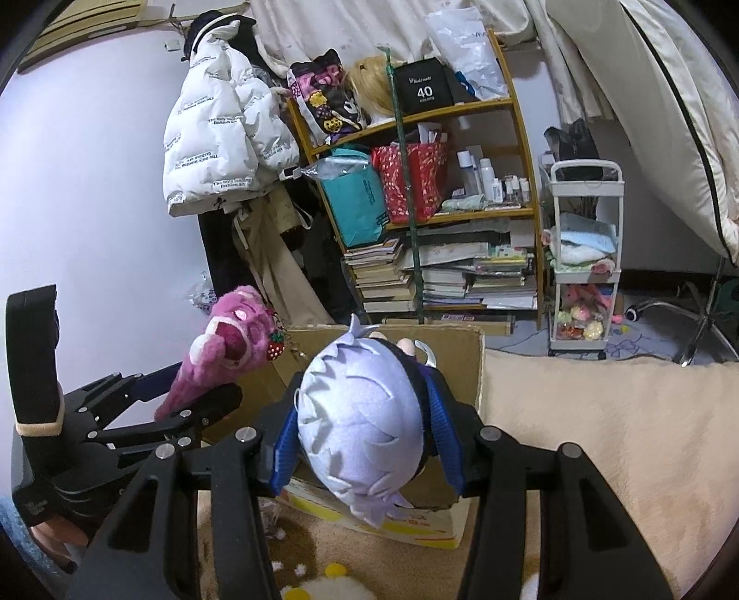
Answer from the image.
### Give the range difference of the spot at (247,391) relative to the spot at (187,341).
-78.2 centimetres

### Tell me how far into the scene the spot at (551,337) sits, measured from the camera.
74.9 centimetres

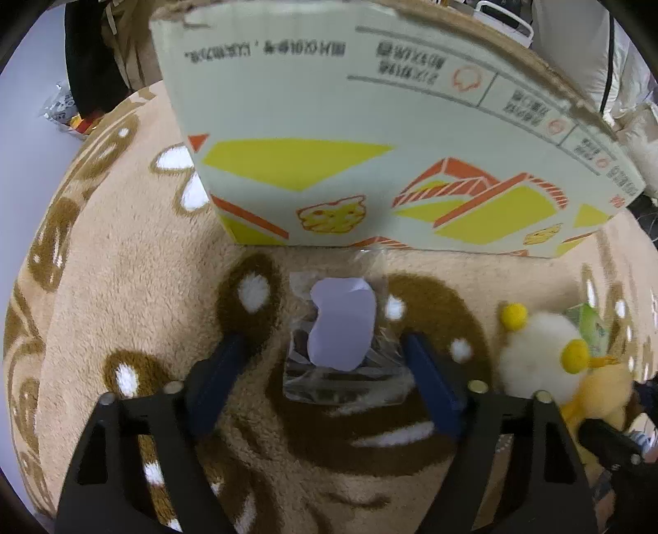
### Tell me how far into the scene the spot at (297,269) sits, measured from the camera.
12.6 centimetres

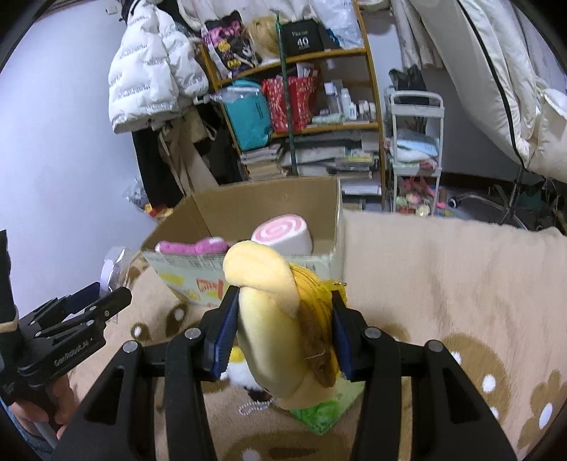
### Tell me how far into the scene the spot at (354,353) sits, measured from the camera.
6.5 centimetres

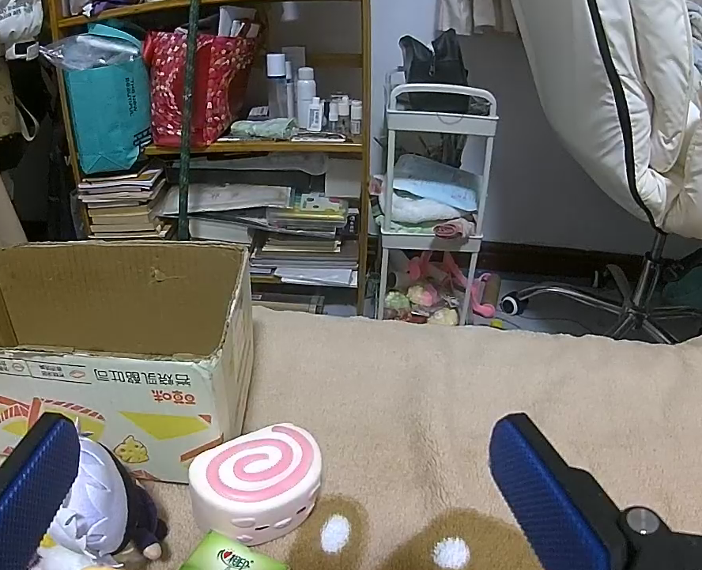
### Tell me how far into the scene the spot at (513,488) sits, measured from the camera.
9.6 centimetres

